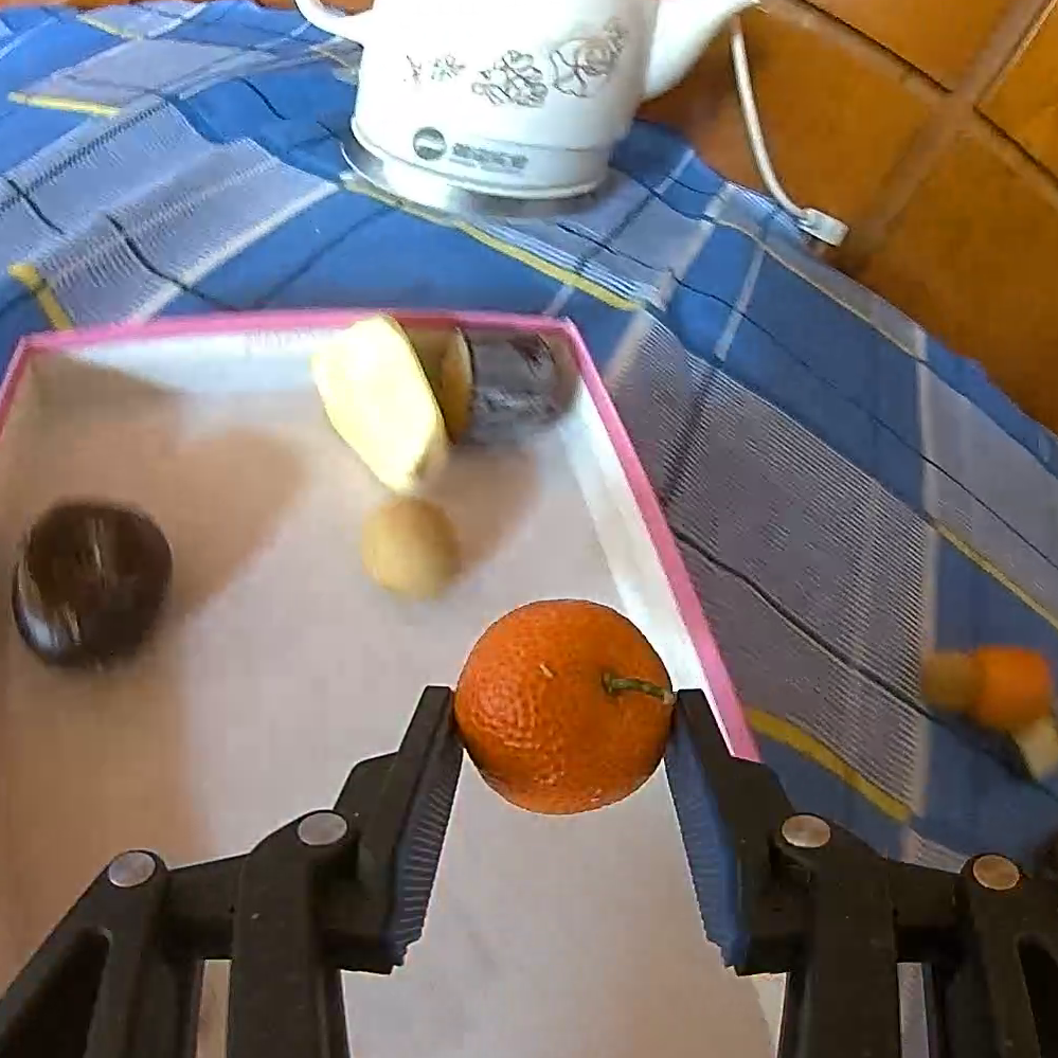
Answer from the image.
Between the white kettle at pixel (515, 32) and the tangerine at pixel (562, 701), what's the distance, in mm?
274
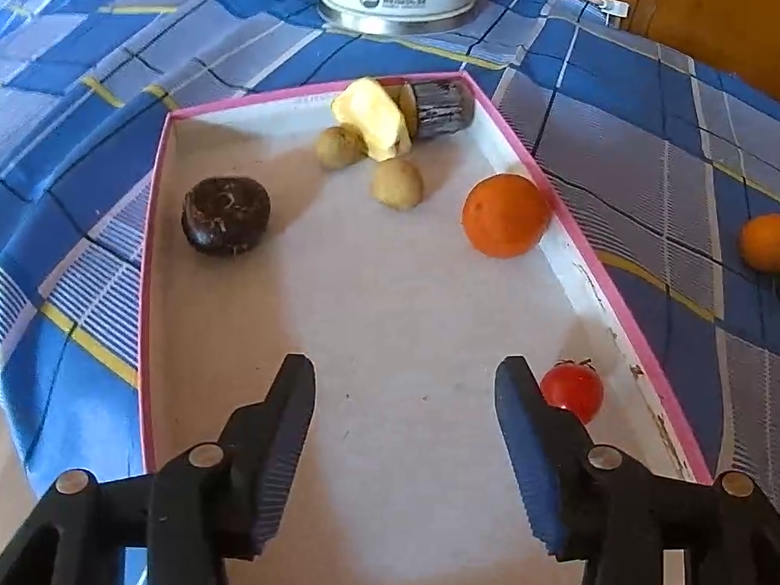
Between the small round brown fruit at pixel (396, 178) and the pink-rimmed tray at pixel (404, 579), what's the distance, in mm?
178
